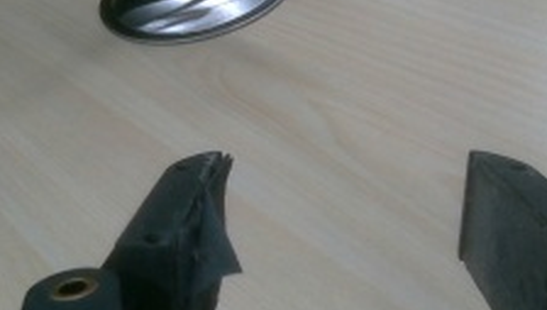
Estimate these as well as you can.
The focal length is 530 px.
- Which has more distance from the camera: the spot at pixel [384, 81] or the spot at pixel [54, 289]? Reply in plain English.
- Given the spot at pixel [54, 289] and the spot at pixel [384, 81], the farther one from the lens is the spot at pixel [384, 81].
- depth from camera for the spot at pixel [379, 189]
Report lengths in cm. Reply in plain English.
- The depth at the spot at pixel [379, 189] is 24.1 cm.
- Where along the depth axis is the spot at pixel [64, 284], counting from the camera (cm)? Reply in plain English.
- The spot at pixel [64, 284] has a depth from the camera of 6.9 cm.
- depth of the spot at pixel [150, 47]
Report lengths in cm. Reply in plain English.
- The estimated depth of the spot at pixel [150, 47] from the camera is 35.0 cm.
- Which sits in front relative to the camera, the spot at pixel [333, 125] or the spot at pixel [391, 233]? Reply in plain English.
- Measured from the camera, the closer of the spot at pixel [333, 125] and the spot at pixel [391, 233] is the spot at pixel [391, 233].
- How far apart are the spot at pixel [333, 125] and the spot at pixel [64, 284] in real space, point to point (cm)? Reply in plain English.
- The 3D distance between the spot at pixel [333, 125] and the spot at pixel [64, 284] comes to 21.5 cm.
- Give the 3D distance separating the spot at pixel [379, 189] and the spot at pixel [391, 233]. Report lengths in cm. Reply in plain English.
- The distance separating the spot at pixel [379, 189] and the spot at pixel [391, 233] is roughly 2.5 cm.
